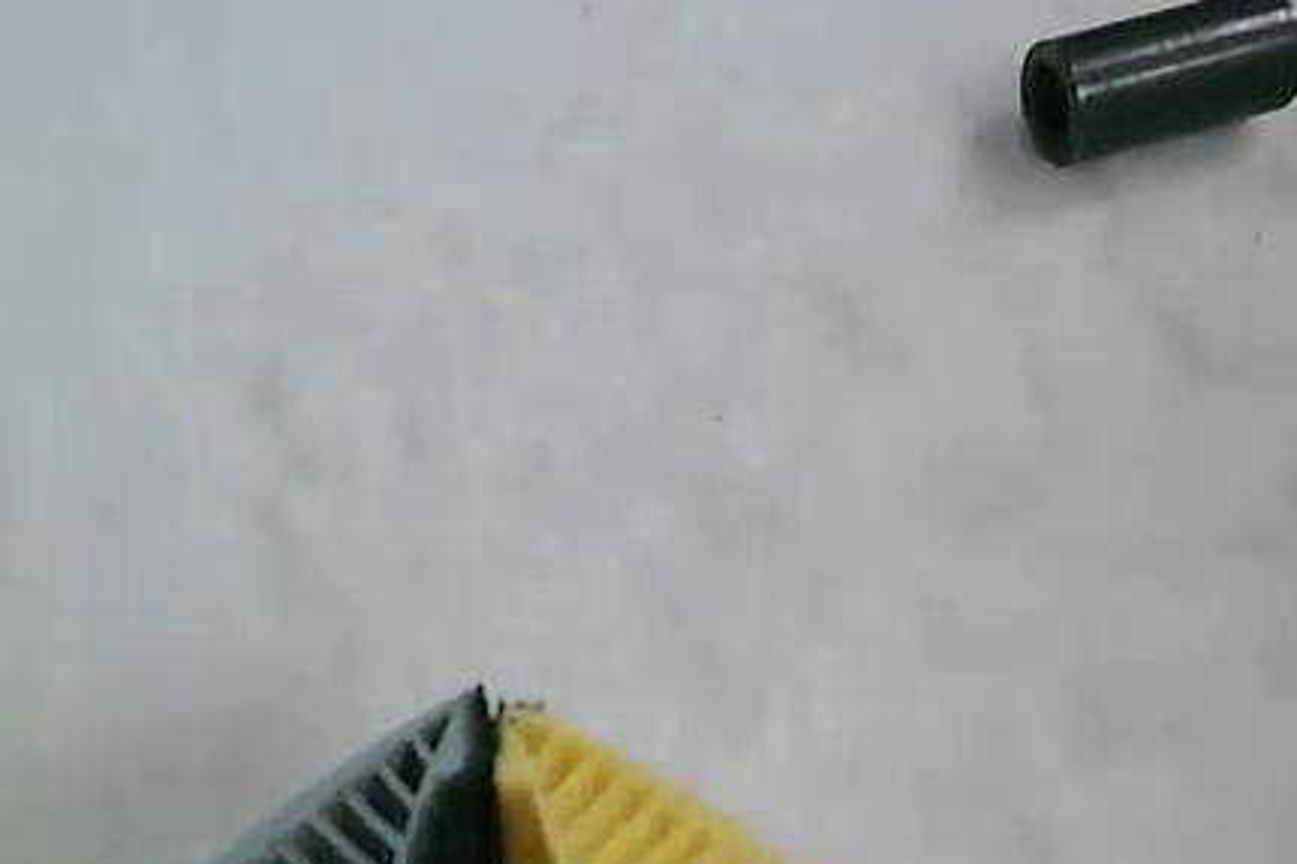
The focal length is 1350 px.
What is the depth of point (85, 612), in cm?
18.5
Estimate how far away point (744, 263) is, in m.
0.200
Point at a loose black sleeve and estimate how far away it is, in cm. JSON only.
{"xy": [1166, 70], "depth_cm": 18.8}
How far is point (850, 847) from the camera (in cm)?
16.4
